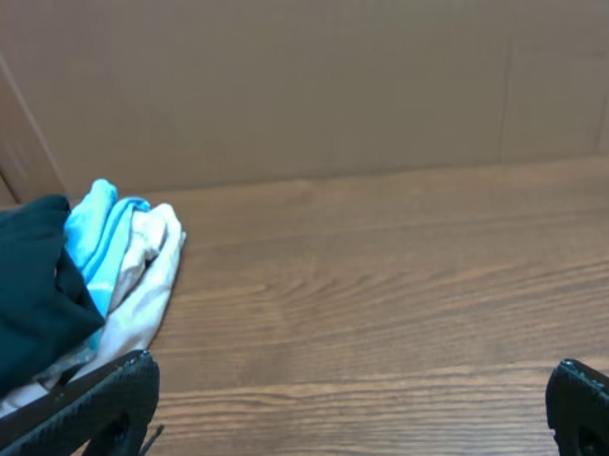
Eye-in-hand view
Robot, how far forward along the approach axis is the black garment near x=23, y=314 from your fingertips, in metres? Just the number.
0.121

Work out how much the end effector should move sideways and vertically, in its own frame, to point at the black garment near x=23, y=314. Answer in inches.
7.7 to the left, 3.1 down

